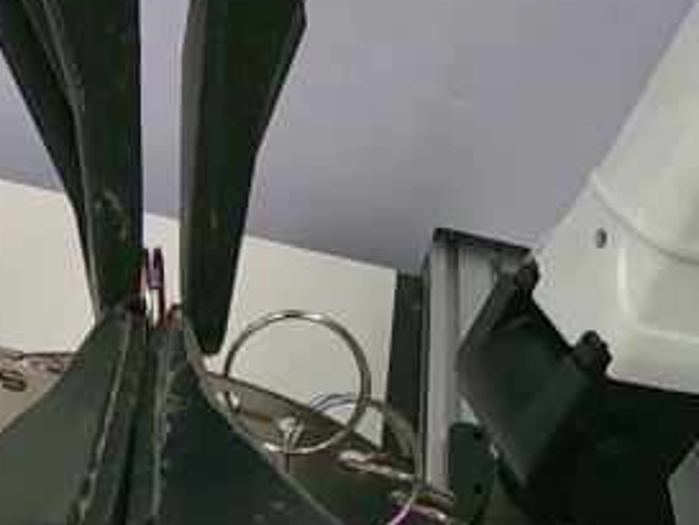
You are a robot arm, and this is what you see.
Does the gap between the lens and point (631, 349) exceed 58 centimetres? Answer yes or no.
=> no
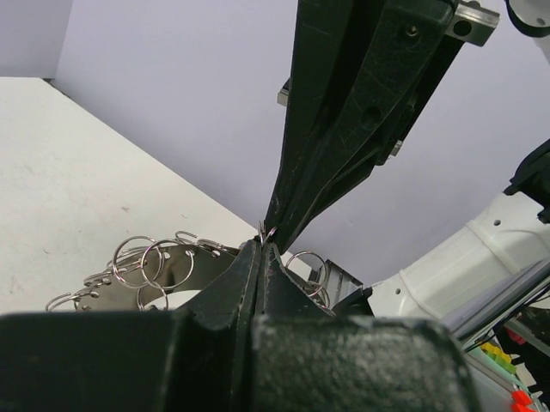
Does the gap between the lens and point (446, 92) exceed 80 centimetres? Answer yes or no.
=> no
